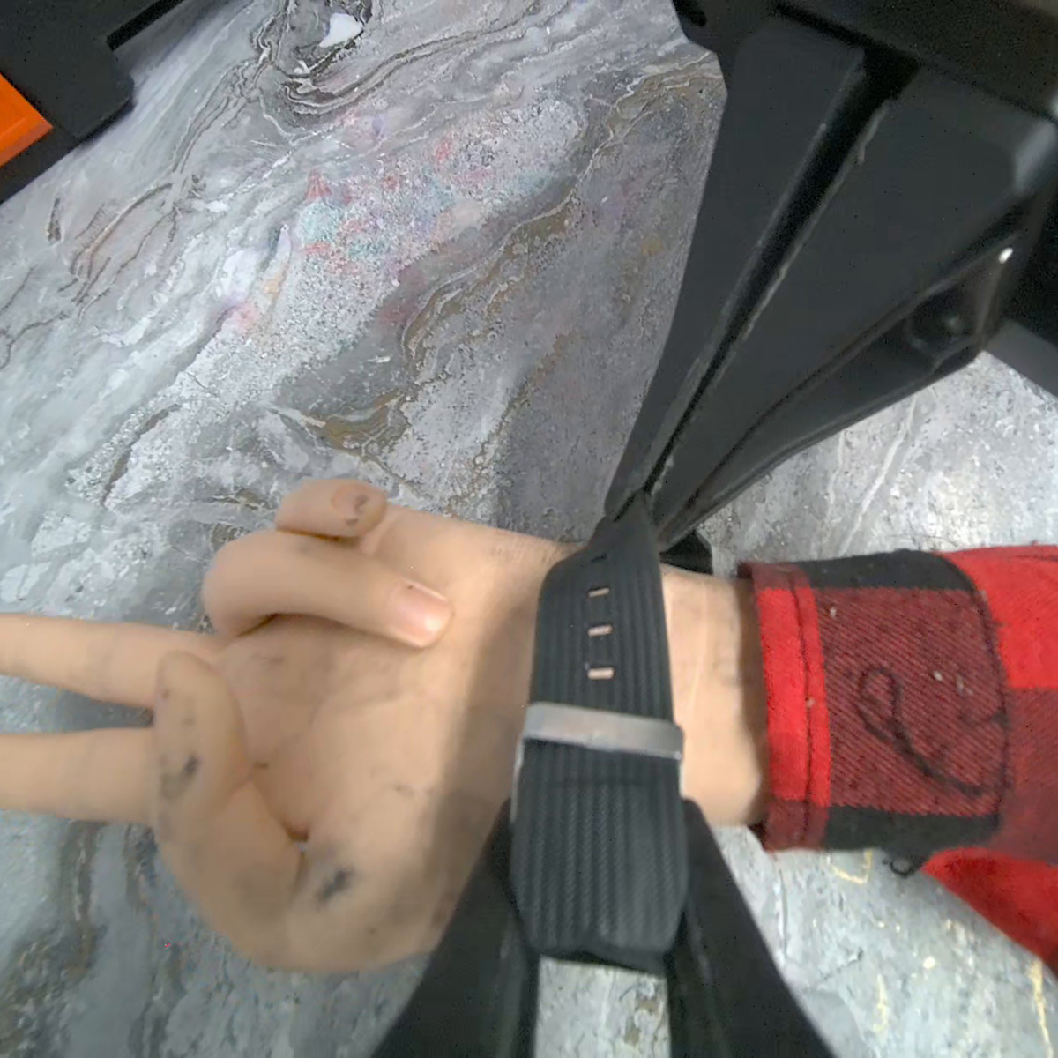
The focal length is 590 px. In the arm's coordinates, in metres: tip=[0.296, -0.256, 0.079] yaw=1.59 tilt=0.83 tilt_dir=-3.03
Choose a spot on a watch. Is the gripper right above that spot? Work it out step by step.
Watch: pixel (599, 661)
Where the gripper would land: (608, 835)
Error right in the image ≈ -0.001 m
Error up in the image ≈ 0.024 m
Image right, in the arm's axes = (cos(yaw), sin(yaw)) = (cos(1.59), sin(1.59)) = (-0.019, 1.000)
Image up, in the arm's axes = (-sin(yaw), cos(yaw)) = (-1.000, -0.019)
Move = error right · image right + error up · image up = -0.001 · (-0.019, 1.000) + 0.024 · (-1.000, -0.019) = (-0.024, -0.001) m
Target = tip + move = (0.296, -0.256) + (-0.024, -0.001) = (0.272, -0.257) m
Distance to move = √((-0.024)² + (-0.001)²) = 0.024 m
Lined up (within 0.02 m)? 0.024 ≥ 0.02, so no
